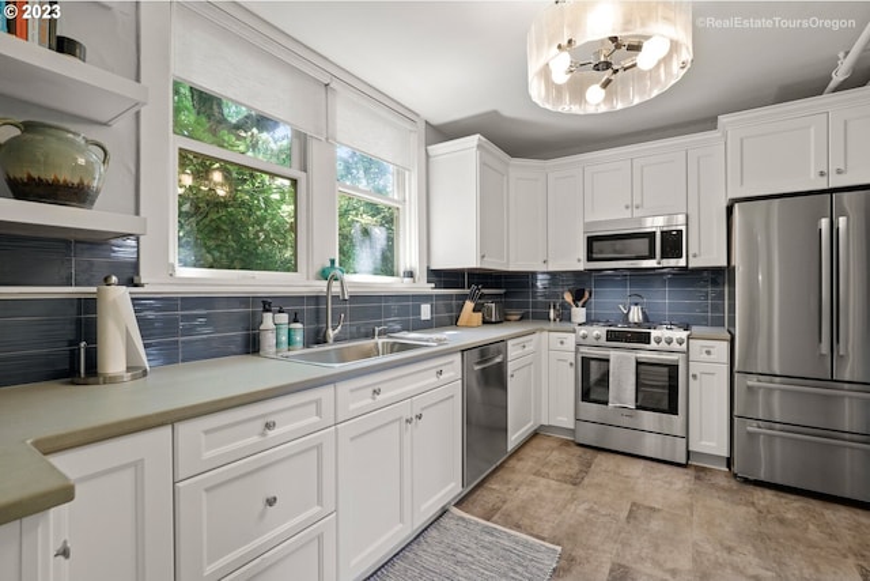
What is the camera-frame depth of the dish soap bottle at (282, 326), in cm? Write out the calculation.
Opposite edges: (281, 306), (281, 352)
Physical size parallel to the image plane: about 22.5 cm
Size in pixels = 352 - 306 = 46 px
Focal length: about 410 px
Distance from the camera = focal length * physical size / size in pixels = 410 * 22.5 / 46 = 200.5 cm
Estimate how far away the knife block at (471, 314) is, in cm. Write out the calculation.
Opposite edges: (468, 299), (468, 327)
Physical size parallel to the image plane: about 22.8 cm
Size in pixels = 327 - 299 = 28 px
Distance from the camera = focal length * physical size / size in pixels = 410 * 22.8 / 28 = 333.9 cm
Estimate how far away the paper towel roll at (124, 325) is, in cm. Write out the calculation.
Opposite edges: (121, 286), (121, 375)
Physical size parallel to the image plane: about 29.3 cm
Size in pixels = 375 - 286 = 89 px
Distance from the camera = focal length * physical size / size in pixels = 410 * 29.3 / 89 = 135.0 cm
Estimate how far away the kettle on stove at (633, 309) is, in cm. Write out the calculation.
Opposite edges: (633, 293), (633, 324)
Physical size parallel to the image plane: about 26.4 cm
Size in pixels = 324 - 293 = 31 px
Distance from the camera = focal length * physical size / size in pixels = 410 * 26.4 / 31 = 349.2 cm
